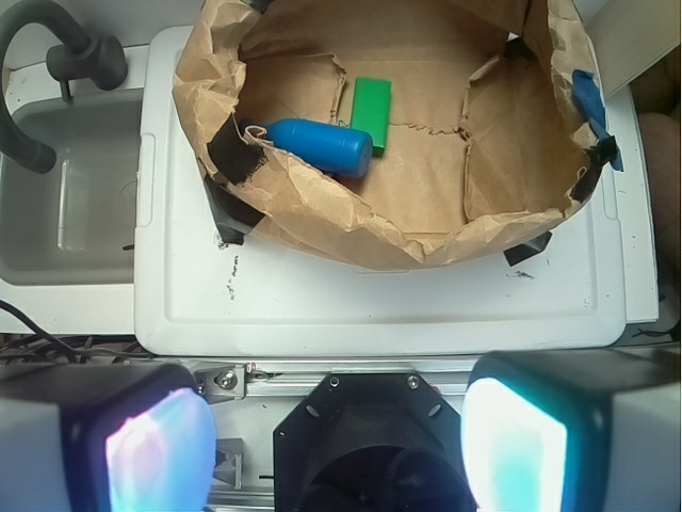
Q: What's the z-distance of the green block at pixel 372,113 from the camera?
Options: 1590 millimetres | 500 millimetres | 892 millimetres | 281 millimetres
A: 281 millimetres
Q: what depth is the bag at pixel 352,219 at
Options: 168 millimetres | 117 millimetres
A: 168 millimetres
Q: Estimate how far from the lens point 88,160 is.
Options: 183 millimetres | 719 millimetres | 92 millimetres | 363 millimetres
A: 363 millimetres
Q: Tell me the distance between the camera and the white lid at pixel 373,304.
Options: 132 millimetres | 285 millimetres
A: 285 millimetres
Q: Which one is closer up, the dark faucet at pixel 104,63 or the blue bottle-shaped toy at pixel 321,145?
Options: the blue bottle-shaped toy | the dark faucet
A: the blue bottle-shaped toy
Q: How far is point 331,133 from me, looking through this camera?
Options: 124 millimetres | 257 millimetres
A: 257 millimetres
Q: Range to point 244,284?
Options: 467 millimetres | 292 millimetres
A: 292 millimetres
